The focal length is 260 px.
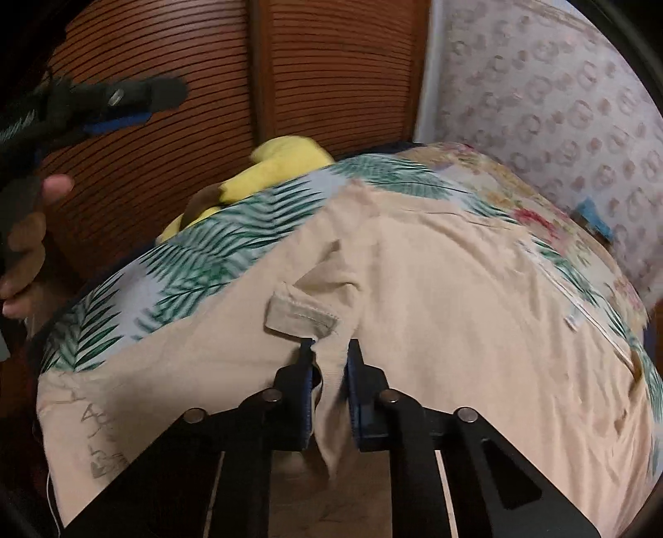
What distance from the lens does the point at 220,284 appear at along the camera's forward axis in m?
0.148

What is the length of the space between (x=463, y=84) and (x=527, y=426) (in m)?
2.104

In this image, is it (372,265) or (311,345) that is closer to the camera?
(311,345)

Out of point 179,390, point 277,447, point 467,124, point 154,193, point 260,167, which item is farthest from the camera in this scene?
point 467,124

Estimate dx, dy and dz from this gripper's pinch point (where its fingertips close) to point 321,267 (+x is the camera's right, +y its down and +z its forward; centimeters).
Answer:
(-0.6, -4.5, 1.5)

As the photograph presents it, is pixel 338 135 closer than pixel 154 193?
No

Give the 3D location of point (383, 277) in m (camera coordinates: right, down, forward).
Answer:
(0.030, -0.003, 0.145)

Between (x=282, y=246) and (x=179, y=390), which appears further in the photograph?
(x=282, y=246)

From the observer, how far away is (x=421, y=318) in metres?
0.129

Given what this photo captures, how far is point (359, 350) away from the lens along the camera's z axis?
107mm

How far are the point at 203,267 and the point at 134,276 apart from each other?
0.196 feet

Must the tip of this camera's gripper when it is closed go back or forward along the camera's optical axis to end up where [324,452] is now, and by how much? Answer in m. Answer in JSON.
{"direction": "back", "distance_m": 0.045}

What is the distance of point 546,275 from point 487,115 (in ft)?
6.204

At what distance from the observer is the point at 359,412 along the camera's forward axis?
0.236ft

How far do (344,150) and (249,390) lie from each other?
89.7cm

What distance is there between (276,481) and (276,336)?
70 mm

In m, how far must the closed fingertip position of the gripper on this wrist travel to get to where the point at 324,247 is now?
0.067

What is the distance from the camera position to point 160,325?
125 millimetres

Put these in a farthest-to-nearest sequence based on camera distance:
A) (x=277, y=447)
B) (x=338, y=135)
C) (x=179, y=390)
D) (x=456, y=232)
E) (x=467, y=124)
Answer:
(x=467, y=124) → (x=338, y=135) → (x=456, y=232) → (x=179, y=390) → (x=277, y=447)

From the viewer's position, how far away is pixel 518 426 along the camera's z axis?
87mm

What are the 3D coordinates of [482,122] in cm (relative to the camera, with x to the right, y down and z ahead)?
(110.3, -116.4, 133.8)

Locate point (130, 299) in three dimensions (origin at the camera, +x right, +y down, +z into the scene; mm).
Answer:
(-135, 12, 134)

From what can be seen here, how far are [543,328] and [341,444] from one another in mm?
147

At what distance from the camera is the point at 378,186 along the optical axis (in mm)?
230

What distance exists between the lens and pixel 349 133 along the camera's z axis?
2.588ft

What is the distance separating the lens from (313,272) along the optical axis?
0.467 feet

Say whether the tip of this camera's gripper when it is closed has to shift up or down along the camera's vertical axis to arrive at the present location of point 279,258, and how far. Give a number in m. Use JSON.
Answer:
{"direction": "up", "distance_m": 0.051}
